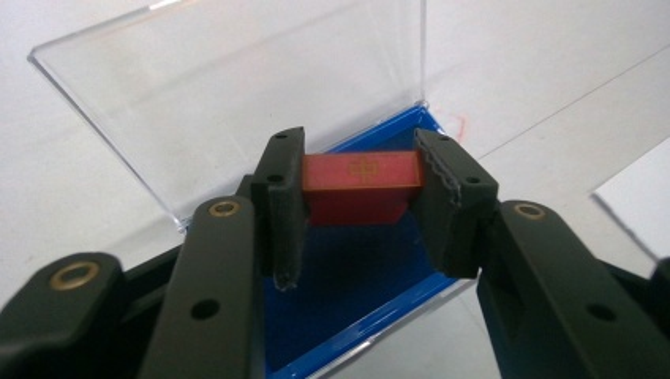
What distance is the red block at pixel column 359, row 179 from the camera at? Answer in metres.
0.103 m
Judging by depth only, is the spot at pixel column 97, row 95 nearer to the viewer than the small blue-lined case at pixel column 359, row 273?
no
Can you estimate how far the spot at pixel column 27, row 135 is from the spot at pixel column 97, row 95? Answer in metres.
0.042 m
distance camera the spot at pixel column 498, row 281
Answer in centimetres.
7.7 cm
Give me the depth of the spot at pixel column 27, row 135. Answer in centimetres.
19.1 cm
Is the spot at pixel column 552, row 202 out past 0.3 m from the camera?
no
